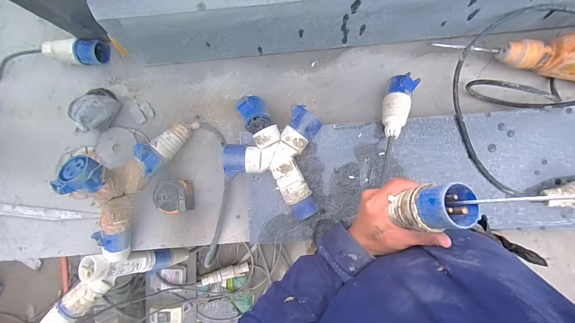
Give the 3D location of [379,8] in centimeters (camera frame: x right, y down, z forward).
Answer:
(15.0, -25.1, 45.0)

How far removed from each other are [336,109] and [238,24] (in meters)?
0.238

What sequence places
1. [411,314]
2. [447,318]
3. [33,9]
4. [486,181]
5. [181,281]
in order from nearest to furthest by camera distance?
[447,318]
[411,314]
[33,9]
[486,181]
[181,281]

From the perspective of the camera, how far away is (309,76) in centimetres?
55.2

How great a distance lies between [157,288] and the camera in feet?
3.930

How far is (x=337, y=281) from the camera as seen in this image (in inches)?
14.17

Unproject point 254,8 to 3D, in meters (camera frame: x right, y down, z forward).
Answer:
(-0.052, -0.239, 0.428)

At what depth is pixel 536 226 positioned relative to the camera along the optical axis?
52.1 centimetres

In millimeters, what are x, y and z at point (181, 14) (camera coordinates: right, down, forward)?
(-168, -233, 434)

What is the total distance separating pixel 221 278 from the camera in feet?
4.002

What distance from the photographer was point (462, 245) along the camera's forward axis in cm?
32.0

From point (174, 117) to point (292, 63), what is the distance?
10.37 inches

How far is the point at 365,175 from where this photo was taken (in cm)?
52.0

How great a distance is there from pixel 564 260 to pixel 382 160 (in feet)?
4.414

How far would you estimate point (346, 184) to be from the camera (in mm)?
524

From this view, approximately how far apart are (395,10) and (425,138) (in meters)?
0.231

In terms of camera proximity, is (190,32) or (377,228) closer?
(377,228)

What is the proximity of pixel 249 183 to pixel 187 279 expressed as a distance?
94.0 centimetres

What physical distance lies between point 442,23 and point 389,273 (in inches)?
17.65

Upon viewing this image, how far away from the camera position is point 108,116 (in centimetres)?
51.2

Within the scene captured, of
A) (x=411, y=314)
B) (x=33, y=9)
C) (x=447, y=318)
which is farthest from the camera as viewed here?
(x=33, y=9)

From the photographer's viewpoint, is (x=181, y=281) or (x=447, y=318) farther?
(x=181, y=281)
